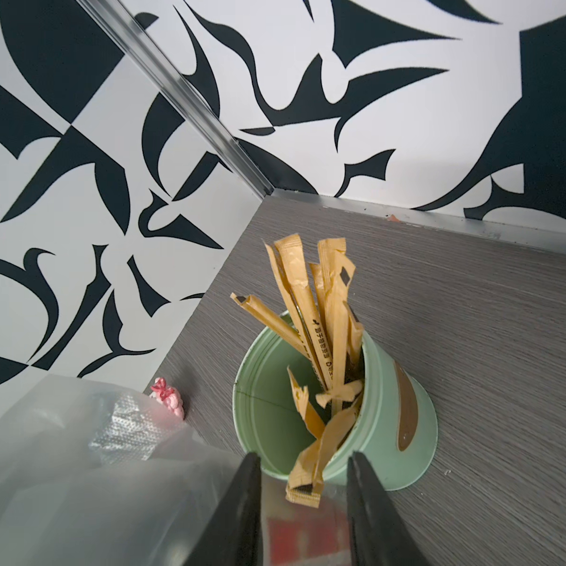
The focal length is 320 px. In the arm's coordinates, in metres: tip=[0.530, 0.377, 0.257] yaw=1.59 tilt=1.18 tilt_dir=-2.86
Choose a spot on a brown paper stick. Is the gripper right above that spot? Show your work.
Brown paper stick: pixel (248, 303)
Where the gripper would land: (468, 514)
Offset right in the picture ≈ -0.074 m
Offset up in the picture ≈ 0.103 m
Picture right, in the arm's axes = (cos(yaw), sin(yaw)) = (cos(1.59), sin(1.59)) = (-0.019, 1.000)
Picture up, in the arm's axes = (-sin(yaw), cos(yaw)) = (-1.000, -0.019)
Move = offset right × picture right + offset up × picture up = -0.074 × (-0.019, 1.000) + 0.103 × (-1.000, -0.019) = (-0.102, -0.076) m
Goal = tip + move = (0.530, 0.377) + (-0.102, -0.076) = (0.428, 0.301) m
Length of the move = √((-0.102)² + (-0.076)²) = 0.127 m
Lined up (within 0.02 m)? 0.127 ≥ 0.02, so no
